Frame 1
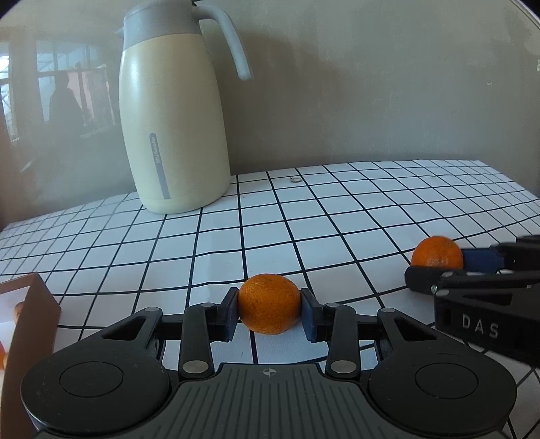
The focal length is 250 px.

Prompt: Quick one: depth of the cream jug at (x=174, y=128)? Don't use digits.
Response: Twenty-four centimetres.

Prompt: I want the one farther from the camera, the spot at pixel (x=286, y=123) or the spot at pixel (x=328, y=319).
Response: The spot at pixel (x=286, y=123).

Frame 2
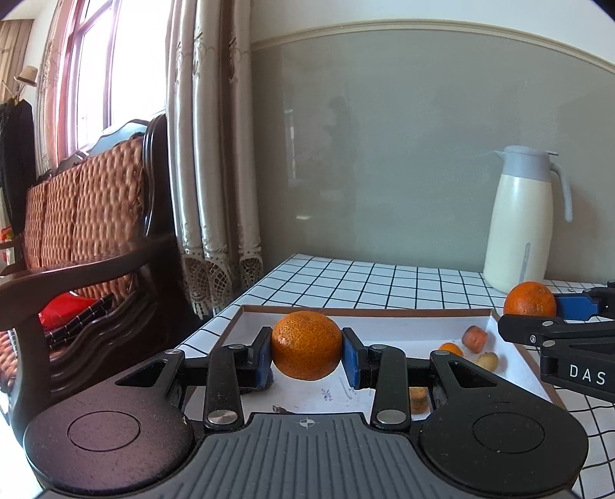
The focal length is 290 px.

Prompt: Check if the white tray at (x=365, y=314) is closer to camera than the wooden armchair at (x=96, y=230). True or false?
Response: True.

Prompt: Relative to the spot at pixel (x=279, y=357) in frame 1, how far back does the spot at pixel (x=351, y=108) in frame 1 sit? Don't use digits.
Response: Twenty-four centimetres.

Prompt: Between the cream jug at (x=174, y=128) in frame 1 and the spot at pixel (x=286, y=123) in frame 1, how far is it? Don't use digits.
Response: Twenty centimetres.

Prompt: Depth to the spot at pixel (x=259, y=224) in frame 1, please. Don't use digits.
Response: Twenty-seven centimetres.

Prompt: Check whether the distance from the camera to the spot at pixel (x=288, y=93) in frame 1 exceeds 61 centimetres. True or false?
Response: False.

